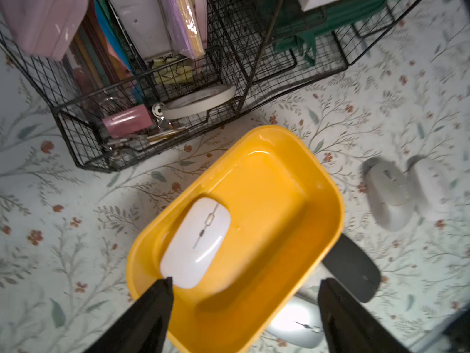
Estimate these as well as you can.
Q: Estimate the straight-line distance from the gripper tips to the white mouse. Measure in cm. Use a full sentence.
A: The white mouse lies roughly 16.2 centimetres from the fingertips.
